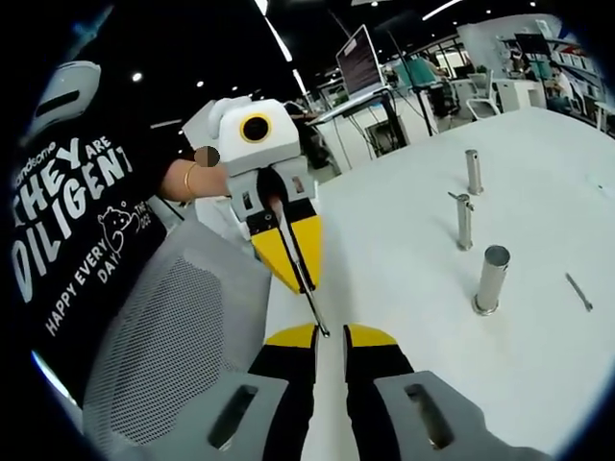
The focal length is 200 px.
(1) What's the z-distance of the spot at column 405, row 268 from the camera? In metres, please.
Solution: ~0.212 m.
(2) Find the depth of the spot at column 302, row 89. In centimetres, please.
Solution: ~388.6 cm.
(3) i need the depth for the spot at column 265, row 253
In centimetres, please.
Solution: ~12.9 cm.
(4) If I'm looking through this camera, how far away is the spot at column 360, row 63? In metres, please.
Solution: ~0.518 m.
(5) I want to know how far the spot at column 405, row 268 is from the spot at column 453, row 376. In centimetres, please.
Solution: ~13.1 cm.
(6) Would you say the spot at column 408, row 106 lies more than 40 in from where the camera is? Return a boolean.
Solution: True
